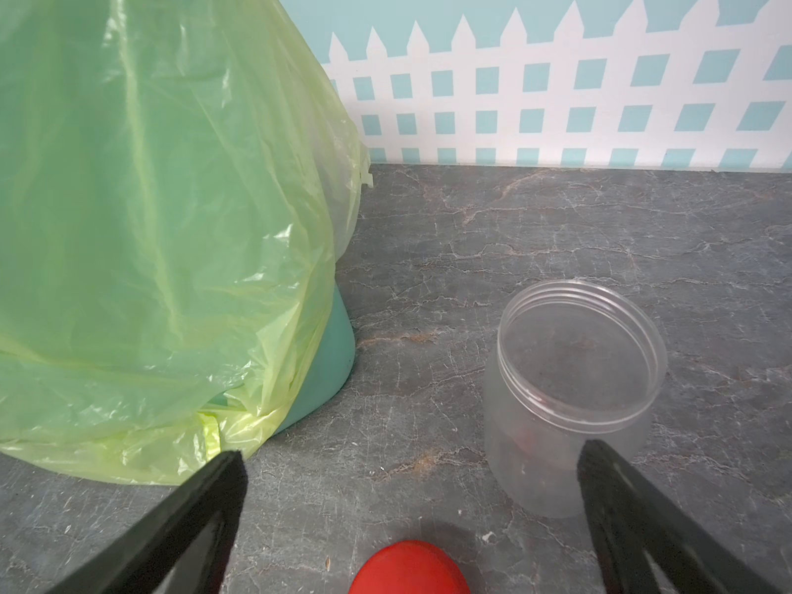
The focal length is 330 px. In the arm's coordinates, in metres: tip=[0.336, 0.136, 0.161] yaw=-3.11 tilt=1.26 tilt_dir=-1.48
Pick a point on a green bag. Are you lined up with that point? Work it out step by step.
Green bag: at (152, 157)
Where the gripper would land if lowered straight down: (443, 559)
Gap right in the image ≈ -0.076 m
Gap up in the image ≈ 0.074 m
Image right, in the arm's axes = (cos(yaw), sin(yaw)) = (cos(-3.11), sin(-3.11)) = (-1.000, -0.032)
Image up, in the arm's axes = (-sin(yaw), cos(yaw)) = (0.032, -1.000)
Move = gap right × image right + gap up × image up = -0.076 × (-1.000, -0.032) + 0.074 × (0.032, -1.000) = (0.078, -0.072) m
Target = tip + move = (0.336, 0.136) + (0.078, -0.072) = (0.414, 0.064) m
Length of the move = √(0.078² + (-0.072)²) = 0.106 m
Lined up (within 0.02 m)? 0.106 ≥ 0.02, so no
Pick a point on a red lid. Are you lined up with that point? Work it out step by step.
Red lid: at (410, 568)
Where the gripper would land if lowered straight down: (443, 559)
Gap right in the image ≈ -0.018 m
Gap up in the image ≈ -0.003 m
Image right, in the arm's axes = (cos(yaw), sin(yaw)) = (cos(-3.11), sin(-3.11)) = (-1.000, -0.032)
Image up, in the arm's axes = (-sin(yaw), cos(yaw)) = (0.032, -1.000)
Move = gap right × image right + gap up × image up = -0.018 × (-1.000, -0.032) + (-0.003) × (0.032, -1.000) = (0.018, 0.004) m
Target = tip + move = (0.336, 0.136) + (0.018, 0.004) = (0.354, 0.140) m
Length of the move = √(0.018² + 0.004²) = 0.018 m
Lined up (within 0.02 m)? 0.018 < 0.02, so yes
